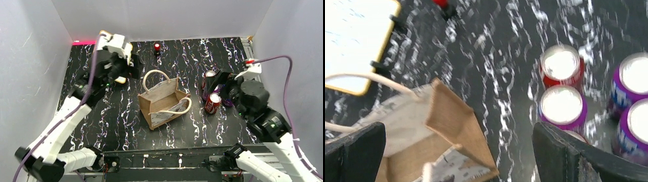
(1) Left of the end effector or right of it, where's the canvas bag at pixel (421, 154)?
Solution: Left
(2) Robot, how far forward along the gripper's axis is the canvas bag at pixel (421, 154) from your fingertips?
Solution: 6.4 in
